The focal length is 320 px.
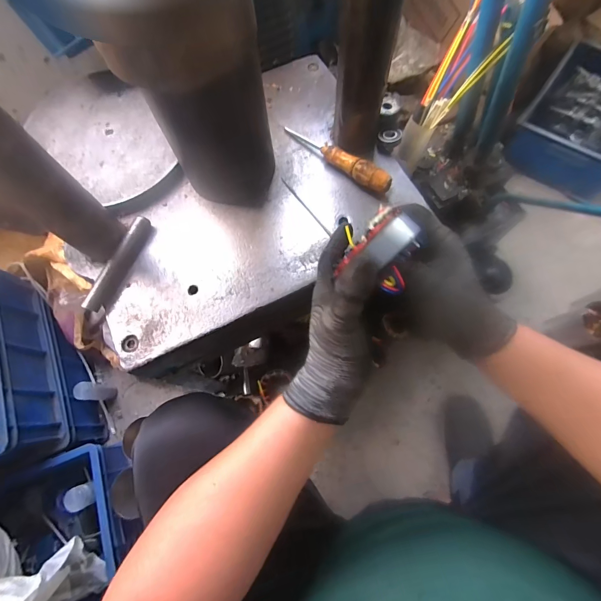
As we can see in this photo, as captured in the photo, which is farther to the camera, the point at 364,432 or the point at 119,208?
the point at 364,432

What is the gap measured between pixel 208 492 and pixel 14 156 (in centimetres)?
34.8

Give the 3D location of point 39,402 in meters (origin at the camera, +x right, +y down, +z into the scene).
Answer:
(-0.509, 0.200, 0.632)

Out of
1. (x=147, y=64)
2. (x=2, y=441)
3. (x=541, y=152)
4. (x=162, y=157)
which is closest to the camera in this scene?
(x=147, y=64)

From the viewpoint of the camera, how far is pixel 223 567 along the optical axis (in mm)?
266

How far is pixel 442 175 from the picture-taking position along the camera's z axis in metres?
0.56

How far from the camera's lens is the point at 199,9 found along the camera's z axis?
0.24 metres

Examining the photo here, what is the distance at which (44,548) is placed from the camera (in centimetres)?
73.8

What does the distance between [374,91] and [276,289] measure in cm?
28.1

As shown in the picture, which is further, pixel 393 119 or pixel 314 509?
pixel 393 119

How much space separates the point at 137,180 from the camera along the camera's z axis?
1.509 feet

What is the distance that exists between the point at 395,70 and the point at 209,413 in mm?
645

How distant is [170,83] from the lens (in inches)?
11.34

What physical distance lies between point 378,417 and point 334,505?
21.7 cm

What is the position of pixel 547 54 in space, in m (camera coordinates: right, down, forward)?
(0.702, -0.700, 0.922)

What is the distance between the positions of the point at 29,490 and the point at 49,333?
361 millimetres

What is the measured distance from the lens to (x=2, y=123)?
27.9 centimetres

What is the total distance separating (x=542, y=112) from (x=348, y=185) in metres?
0.86

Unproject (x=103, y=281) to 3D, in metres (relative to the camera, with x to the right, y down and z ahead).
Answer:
(-0.254, -0.024, 0.418)

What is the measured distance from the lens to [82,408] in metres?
0.74

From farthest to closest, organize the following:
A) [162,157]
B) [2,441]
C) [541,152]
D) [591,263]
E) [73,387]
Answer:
[591,263], [541,152], [73,387], [2,441], [162,157]

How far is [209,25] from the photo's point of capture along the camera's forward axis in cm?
25.0

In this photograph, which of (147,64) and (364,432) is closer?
(147,64)
